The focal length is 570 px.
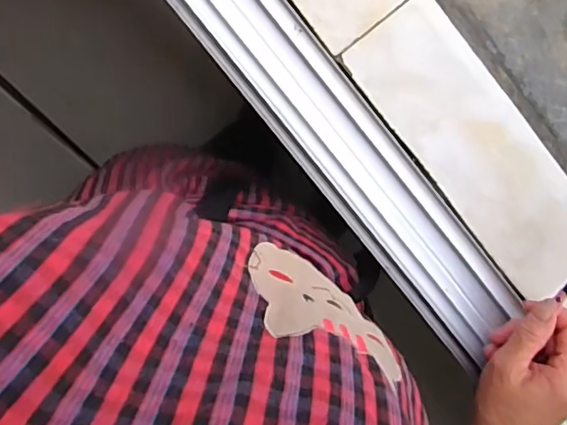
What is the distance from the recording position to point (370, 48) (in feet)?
1.469

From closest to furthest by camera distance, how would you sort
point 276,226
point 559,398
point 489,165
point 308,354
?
1. point 308,354
2. point 559,398
3. point 489,165
4. point 276,226

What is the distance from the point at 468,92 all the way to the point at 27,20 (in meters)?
1.346

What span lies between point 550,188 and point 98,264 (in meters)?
0.369

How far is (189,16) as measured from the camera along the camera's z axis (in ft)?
1.491

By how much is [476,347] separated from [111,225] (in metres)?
0.340

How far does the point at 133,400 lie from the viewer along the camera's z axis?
0.237 m

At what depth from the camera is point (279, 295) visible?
1.098 feet

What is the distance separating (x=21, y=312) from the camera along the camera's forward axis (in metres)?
0.218

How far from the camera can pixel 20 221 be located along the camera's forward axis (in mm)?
244

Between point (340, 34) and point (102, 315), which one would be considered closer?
point (102, 315)

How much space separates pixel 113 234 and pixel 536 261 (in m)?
0.365

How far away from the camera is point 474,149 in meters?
0.468

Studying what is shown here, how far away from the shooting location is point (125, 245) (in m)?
0.267

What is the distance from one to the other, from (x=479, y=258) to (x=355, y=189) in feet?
0.408

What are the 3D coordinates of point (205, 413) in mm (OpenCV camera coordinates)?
(-29, 77, 238)

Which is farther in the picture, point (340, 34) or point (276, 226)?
point (276, 226)

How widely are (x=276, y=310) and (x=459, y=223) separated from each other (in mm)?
225

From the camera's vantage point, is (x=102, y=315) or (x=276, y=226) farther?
(x=276, y=226)

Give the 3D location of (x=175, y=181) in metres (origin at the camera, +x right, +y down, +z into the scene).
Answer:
(-0.106, -0.034, 0.588)

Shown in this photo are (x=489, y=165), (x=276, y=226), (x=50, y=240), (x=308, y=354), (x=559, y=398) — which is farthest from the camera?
(x=276, y=226)

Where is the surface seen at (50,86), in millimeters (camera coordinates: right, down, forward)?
(-600, -339, 1520)

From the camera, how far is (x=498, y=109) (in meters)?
0.453
